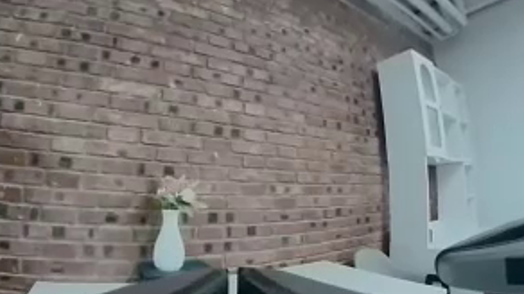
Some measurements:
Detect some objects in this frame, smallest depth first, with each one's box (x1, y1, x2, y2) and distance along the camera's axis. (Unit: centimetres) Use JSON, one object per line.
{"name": "white vase", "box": [153, 210, 185, 272], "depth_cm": 85.7}
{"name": "white shelf", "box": [379, 52, 477, 272], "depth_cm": 145.8}

